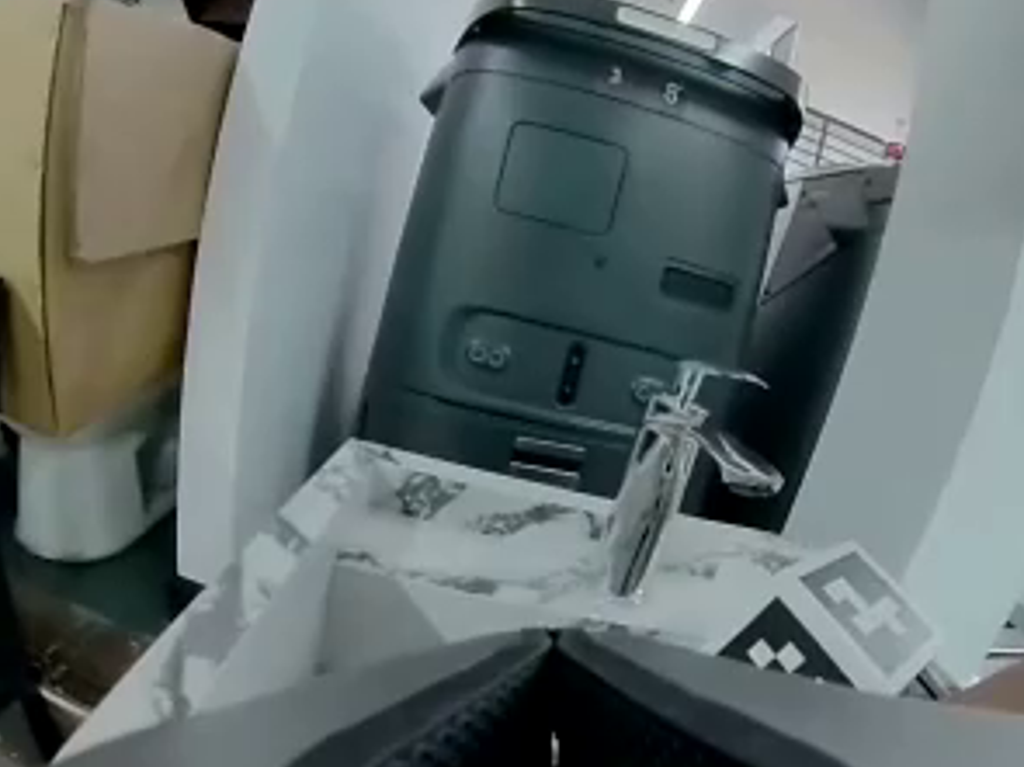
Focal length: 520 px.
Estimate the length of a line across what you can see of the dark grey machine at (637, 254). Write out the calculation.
True size ~ 50.4 cm
Opposite edges: (414, 201), (758, 283)
Apparent size = sqrt((758 - 414)**2 + (283 - 201)**2) = 354 px
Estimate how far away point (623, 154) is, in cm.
65.5
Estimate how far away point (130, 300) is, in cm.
51.6
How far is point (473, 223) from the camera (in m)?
0.68
